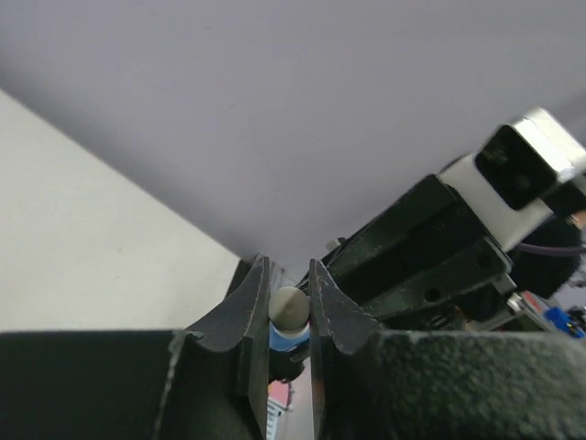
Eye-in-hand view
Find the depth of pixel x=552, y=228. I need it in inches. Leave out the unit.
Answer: 60
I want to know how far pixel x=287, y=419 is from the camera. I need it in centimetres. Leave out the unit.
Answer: 62
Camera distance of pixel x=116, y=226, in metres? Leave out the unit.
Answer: 0.64
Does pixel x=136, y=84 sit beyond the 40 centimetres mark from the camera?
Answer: Yes
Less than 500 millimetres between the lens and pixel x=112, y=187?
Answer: No
